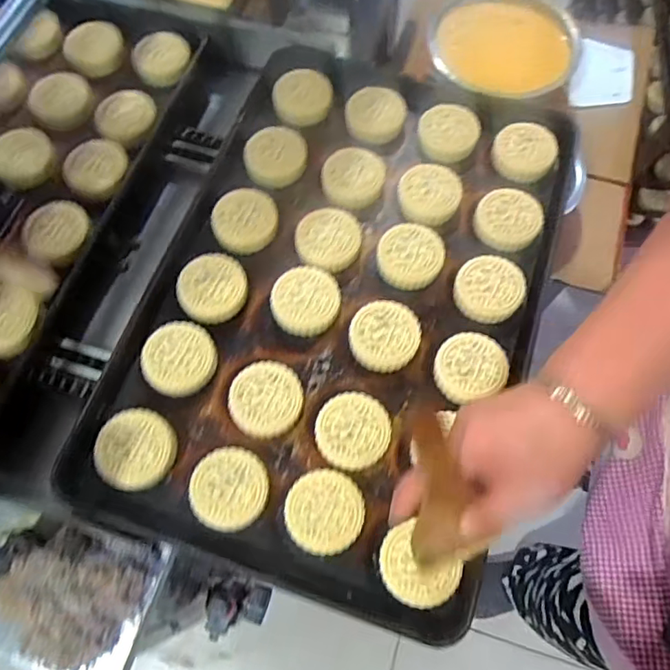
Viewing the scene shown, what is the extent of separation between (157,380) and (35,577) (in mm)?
202

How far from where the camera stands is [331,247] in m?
0.586

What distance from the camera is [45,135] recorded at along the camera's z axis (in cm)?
65.2

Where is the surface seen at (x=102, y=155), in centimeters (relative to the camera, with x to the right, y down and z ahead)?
(-27.4, -21.1, 63.2)

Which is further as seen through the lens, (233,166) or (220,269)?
(233,166)

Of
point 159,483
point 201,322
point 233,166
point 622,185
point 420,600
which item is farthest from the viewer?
point 622,185

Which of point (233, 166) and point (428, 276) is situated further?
point (233, 166)

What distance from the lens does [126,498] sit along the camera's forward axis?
0.503 meters

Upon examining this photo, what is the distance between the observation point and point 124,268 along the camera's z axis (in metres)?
0.635

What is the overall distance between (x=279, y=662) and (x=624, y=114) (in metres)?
1.192

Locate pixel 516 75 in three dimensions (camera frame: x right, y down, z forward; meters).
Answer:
(0.307, -0.440, 0.908)

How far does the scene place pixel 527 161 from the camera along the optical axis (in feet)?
2.077

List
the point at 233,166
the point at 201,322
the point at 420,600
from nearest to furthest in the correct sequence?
the point at 420,600, the point at 201,322, the point at 233,166

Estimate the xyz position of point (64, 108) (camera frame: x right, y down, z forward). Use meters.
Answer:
(-0.345, -0.289, 0.683)

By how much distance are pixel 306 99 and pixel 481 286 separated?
1.042 feet

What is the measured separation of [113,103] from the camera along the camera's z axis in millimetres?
668

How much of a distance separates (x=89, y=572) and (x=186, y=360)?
20.8 centimetres

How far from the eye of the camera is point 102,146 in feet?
2.098

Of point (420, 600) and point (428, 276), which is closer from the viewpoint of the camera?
point (420, 600)

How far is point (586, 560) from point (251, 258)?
49.3 cm

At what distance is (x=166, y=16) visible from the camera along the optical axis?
2.300 ft

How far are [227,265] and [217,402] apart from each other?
0.493 ft

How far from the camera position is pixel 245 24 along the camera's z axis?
685 mm
